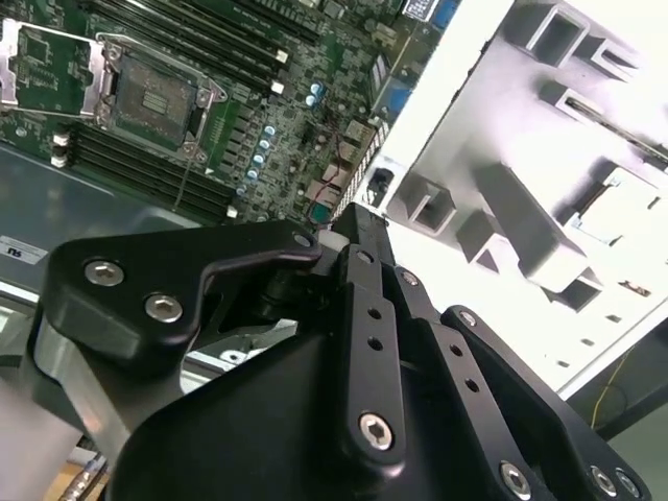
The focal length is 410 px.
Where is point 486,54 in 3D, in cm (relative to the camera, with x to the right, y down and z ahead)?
(11.7, -14.7, 31.1)

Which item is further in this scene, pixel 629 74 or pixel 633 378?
pixel 633 378

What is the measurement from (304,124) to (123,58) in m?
0.14

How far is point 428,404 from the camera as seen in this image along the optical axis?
0.08 meters

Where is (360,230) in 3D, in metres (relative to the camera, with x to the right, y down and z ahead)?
(0.010, -0.006, 0.141)

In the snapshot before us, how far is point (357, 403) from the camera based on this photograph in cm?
6.6

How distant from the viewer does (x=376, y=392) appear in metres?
0.07

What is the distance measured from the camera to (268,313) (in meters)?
0.11

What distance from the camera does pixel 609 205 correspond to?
35.3 centimetres

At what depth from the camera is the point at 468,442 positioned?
7.0cm

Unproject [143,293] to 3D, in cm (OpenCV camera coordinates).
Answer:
(-3.3, 0.8, 7.2)

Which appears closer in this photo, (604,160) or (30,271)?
(30,271)

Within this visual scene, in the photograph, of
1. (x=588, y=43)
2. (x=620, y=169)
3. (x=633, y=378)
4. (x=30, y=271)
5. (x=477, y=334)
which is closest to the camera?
(x=477, y=334)

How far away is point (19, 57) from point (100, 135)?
7.6 centimetres

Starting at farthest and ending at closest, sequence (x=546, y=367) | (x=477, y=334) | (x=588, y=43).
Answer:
(x=546, y=367)
(x=588, y=43)
(x=477, y=334)

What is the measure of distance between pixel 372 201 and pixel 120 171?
26.3cm

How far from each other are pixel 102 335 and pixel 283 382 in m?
0.03

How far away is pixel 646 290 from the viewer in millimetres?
423

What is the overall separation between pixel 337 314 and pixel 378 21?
0.27 metres

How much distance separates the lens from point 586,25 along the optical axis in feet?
0.87

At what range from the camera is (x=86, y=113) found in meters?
0.32

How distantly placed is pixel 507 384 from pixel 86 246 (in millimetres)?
96

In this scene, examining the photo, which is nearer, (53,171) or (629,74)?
(629,74)
